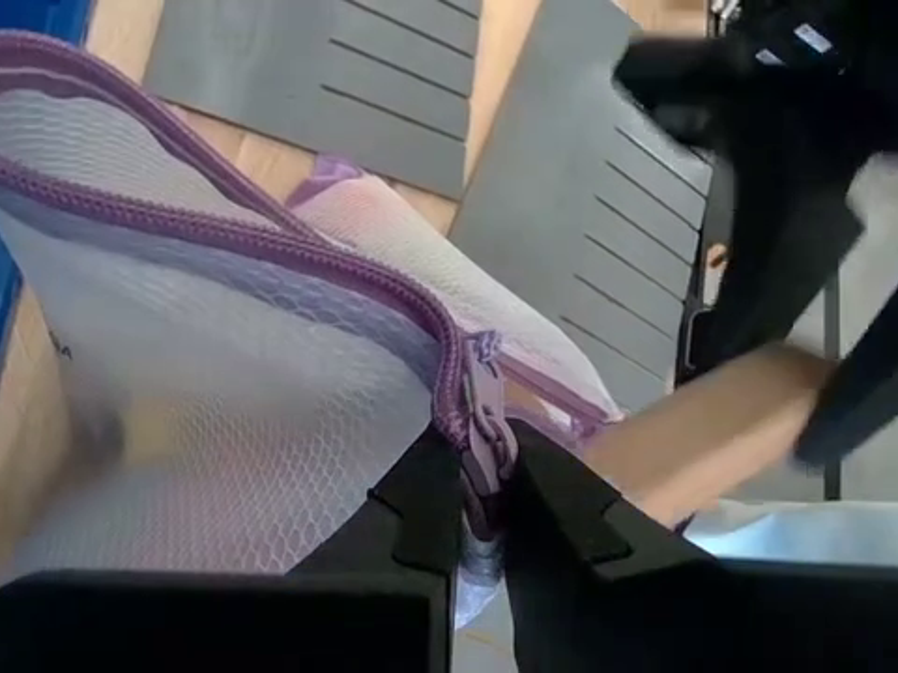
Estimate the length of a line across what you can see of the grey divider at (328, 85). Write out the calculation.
Real size ≈ 19.1 cm
Edge pixels: (148, 67), (468, 99)
Apparent size = √((468 − 148)² + (99 − 67)²) = 322 px
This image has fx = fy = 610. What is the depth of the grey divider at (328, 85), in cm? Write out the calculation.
Depth = focal length × real size / apparent size = 610 × 19.1 / 322 = 36.2 cm
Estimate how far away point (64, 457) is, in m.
0.257
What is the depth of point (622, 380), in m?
0.405
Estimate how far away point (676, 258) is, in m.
0.452
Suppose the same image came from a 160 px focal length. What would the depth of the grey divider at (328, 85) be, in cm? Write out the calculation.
Depth = focal length × real size / apparent size = 160 × 19.1 / 322 = 9.5 cm
